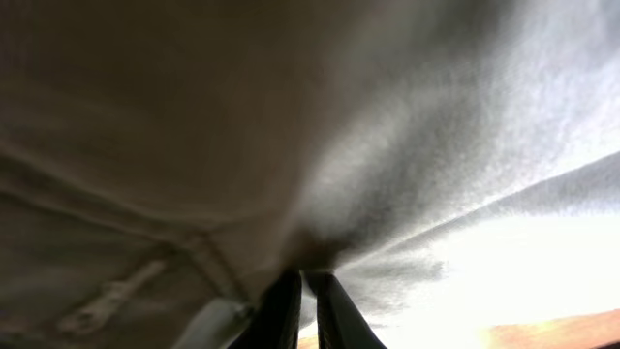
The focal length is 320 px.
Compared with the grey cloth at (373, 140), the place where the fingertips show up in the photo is lower.
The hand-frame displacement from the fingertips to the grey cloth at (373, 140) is 16 mm right, 46 mm up and 3 mm forward.
